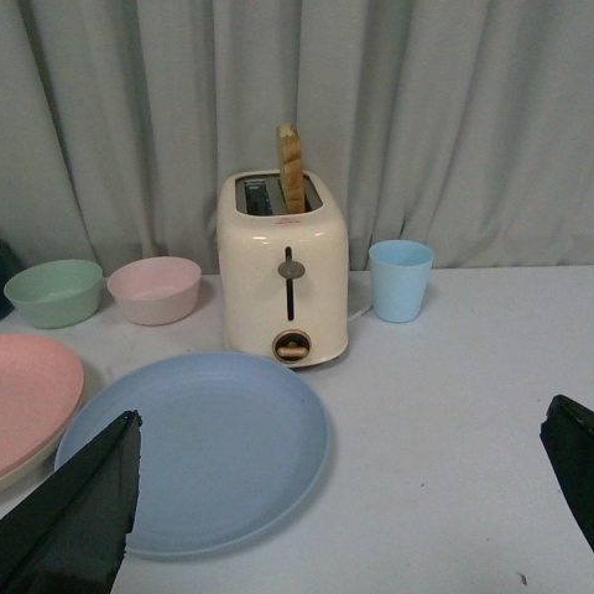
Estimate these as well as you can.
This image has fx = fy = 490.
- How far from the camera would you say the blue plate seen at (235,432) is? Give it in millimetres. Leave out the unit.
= 448
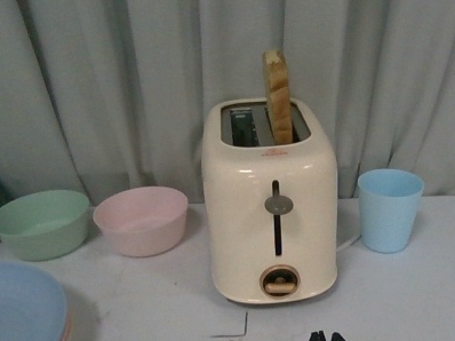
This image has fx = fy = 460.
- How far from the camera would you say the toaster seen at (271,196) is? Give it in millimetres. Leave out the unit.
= 401
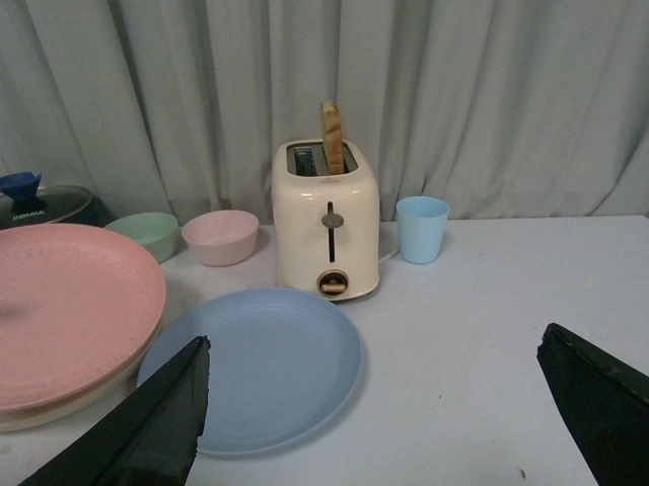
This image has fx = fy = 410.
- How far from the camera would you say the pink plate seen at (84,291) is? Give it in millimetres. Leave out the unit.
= 459
